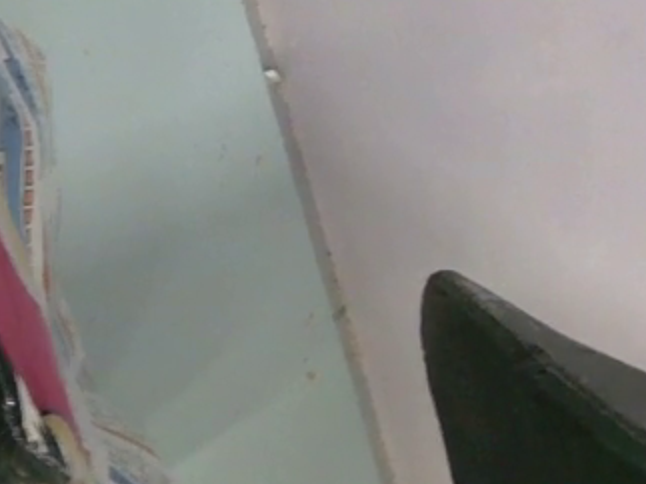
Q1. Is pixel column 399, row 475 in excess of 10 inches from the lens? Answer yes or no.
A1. Yes

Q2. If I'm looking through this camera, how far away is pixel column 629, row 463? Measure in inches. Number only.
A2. 3.1

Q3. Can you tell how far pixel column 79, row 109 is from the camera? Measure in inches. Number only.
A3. 18.1

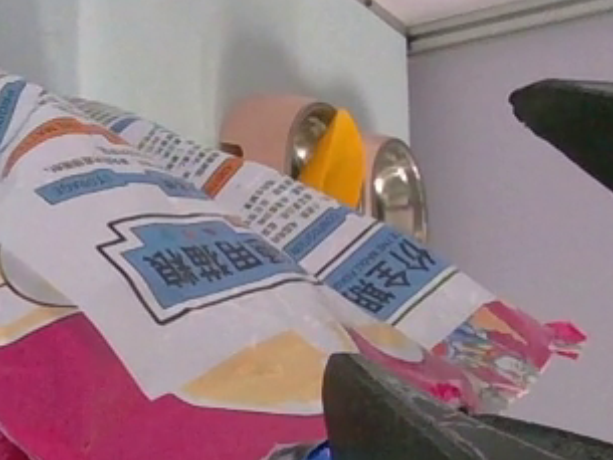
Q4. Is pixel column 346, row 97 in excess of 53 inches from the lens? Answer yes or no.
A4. No

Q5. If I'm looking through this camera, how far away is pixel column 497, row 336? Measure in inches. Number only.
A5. 12.8

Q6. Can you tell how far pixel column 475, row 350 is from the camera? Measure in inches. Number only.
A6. 12.3

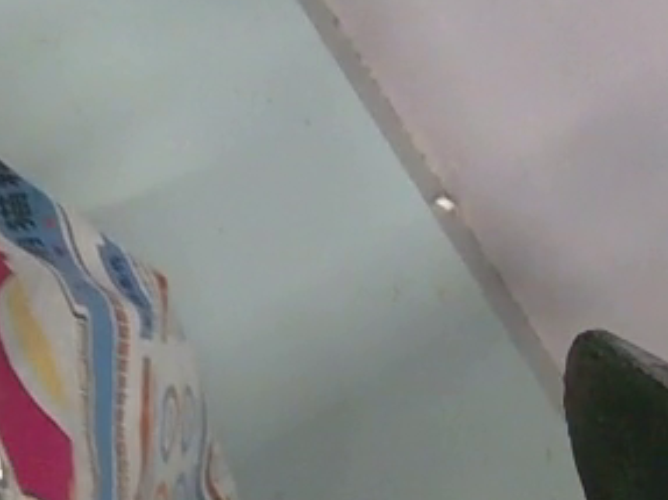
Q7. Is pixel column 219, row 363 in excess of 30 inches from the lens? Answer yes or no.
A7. No

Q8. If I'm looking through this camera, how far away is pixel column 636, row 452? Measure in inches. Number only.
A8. 4.8

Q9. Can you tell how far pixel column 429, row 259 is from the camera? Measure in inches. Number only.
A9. 24.5

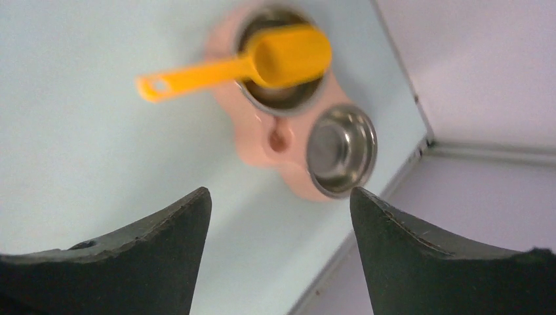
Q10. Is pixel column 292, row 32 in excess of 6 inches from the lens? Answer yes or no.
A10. Yes

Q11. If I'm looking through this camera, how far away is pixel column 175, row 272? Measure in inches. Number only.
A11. 3.9

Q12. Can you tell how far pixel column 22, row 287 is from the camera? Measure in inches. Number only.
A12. 1.8

